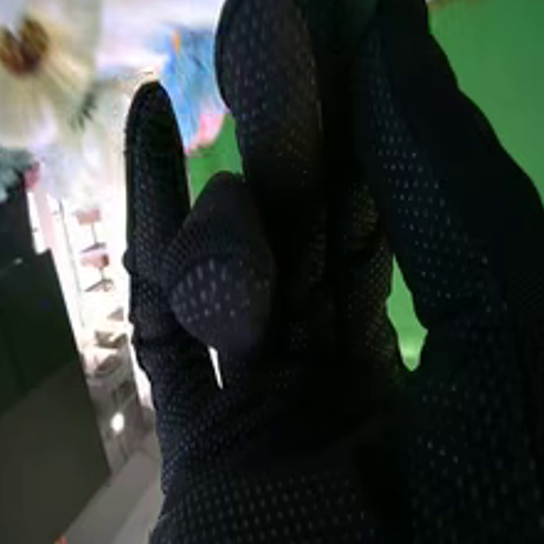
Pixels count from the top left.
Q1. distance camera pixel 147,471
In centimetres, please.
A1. 360.4 centimetres

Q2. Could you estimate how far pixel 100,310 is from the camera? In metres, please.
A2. 5.454 metres

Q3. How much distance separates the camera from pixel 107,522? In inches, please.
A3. 129.0 inches

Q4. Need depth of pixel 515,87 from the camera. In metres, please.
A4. 0.539 metres

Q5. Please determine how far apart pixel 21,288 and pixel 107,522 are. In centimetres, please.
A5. 343.0 centimetres

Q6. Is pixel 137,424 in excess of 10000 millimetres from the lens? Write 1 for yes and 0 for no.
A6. 0

